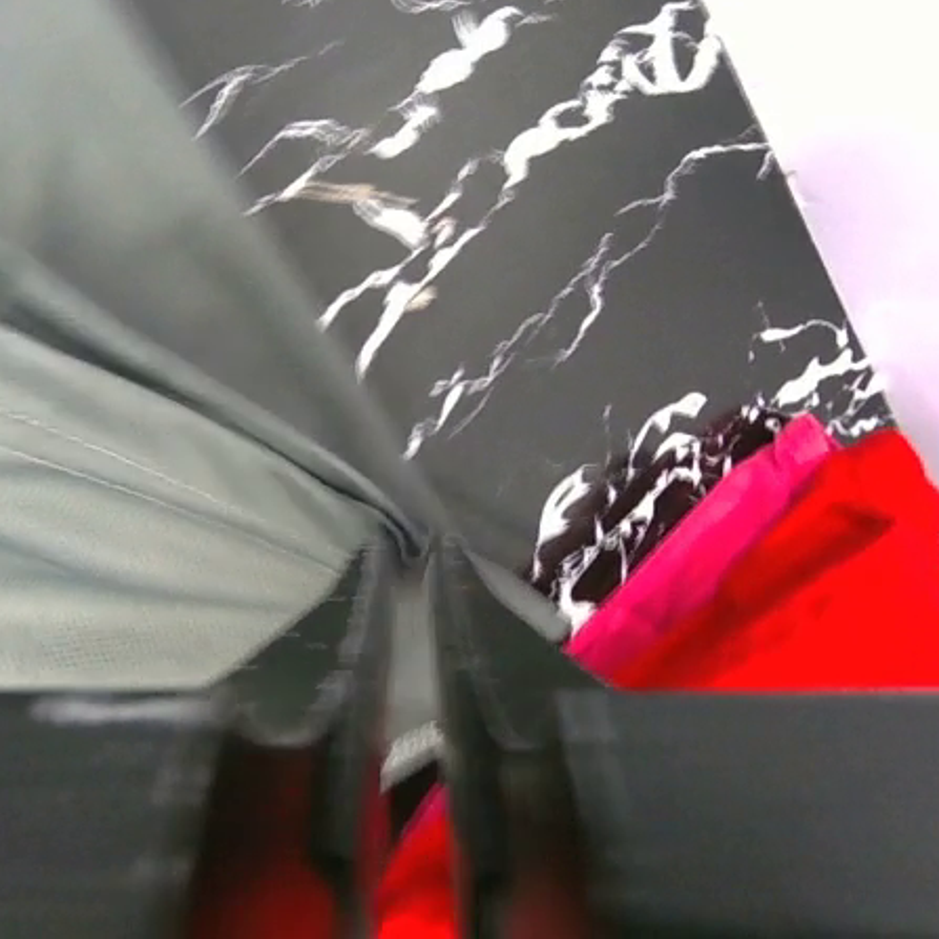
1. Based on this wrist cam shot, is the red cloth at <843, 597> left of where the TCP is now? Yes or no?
no
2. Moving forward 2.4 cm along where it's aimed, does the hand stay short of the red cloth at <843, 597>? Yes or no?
yes
